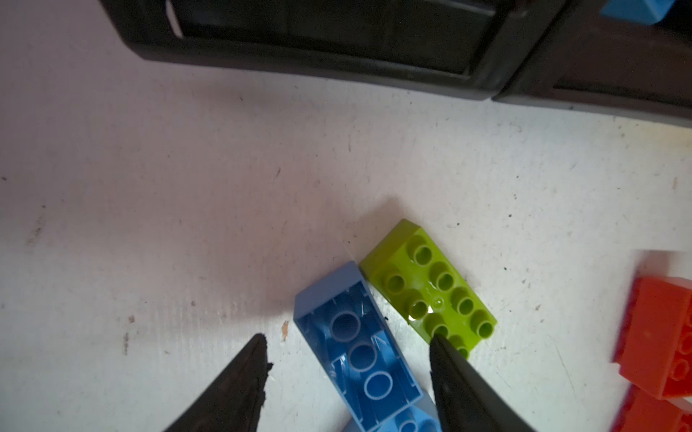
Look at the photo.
the blue lego located at (337, 317) vert. offset from the tool axis, wrist cam	up: 0.7 centimeters
the stud-up lime brick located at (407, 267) left-right relation to gripper	right
the blue lego located at (337, 317) forward distance from tips along the gripper's axis	1.0 centimeters
